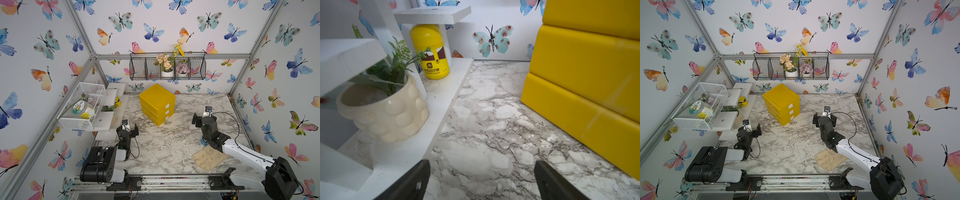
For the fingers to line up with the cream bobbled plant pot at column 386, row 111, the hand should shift 13.2cm to the left.
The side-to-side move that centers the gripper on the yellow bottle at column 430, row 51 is 12.7cm to the left.
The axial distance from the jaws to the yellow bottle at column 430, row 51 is 23.9cm.
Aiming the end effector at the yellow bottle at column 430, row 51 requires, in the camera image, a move up.
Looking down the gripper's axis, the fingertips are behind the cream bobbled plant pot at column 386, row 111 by 7.1cm.
